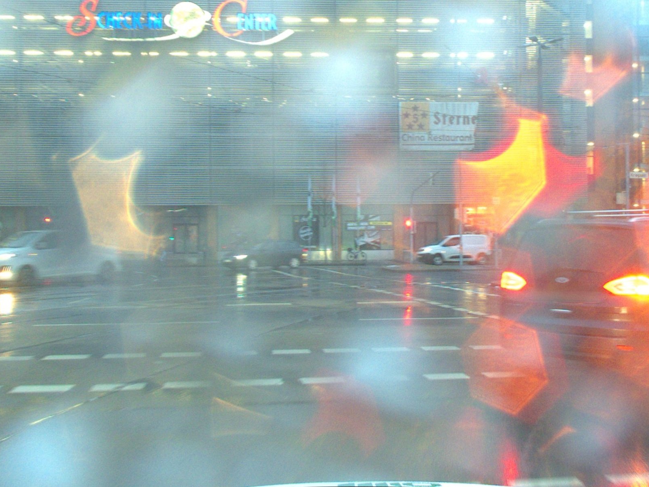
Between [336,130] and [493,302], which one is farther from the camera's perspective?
[336,130]

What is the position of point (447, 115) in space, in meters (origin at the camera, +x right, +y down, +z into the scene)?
(10.65, -10.57, 56.20)

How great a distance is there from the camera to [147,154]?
185ft

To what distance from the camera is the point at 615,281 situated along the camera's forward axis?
625 centimetres

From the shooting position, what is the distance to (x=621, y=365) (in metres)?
6.22

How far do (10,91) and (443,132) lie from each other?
36.5m

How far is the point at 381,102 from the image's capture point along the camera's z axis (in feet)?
184

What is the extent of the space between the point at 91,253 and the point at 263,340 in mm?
16914

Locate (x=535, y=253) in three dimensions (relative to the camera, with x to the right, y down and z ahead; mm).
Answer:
(2180, 103, 6674)

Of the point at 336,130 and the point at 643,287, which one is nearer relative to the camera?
the point at 643,287

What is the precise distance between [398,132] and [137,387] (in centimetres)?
5129

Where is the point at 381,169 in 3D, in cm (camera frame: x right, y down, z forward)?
(496, -610, 5628)

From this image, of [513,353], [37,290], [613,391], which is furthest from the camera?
[37,290]

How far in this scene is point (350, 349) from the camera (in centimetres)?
872

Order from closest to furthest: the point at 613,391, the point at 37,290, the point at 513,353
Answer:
the point at 613,391 < the point at 513,353 < the point at 37,290

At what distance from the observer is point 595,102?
62118mm

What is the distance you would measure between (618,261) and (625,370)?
1.05m

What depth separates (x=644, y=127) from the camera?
21571 millimetres

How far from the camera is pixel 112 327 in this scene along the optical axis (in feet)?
37.2

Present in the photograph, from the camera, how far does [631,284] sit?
622 cm

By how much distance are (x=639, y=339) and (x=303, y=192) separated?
50.6m

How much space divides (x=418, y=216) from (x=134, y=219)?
2483 cm
